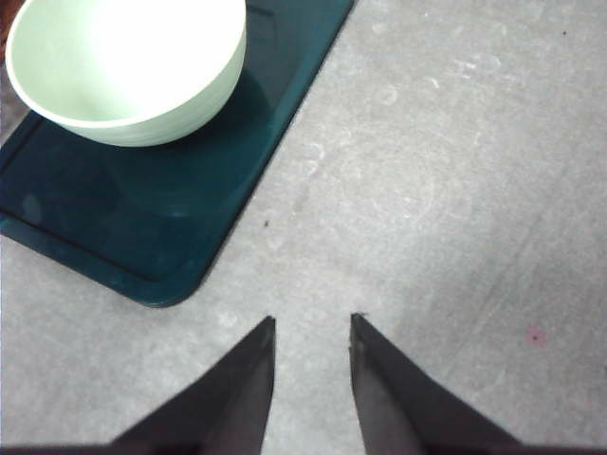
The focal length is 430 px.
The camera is 24 cm above the tabletop.
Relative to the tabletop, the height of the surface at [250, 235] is 0 cm.
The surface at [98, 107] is 3 cm above the tabletop.
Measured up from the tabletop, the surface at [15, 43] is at 7 cm.
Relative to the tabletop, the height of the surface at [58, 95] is 5 cm.
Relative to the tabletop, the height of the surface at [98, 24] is 4 cm.
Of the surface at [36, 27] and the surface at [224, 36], the surface at [224, 36] is lower.
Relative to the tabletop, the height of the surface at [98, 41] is 4 cm.
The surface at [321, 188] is 0 cm above the tabletop.
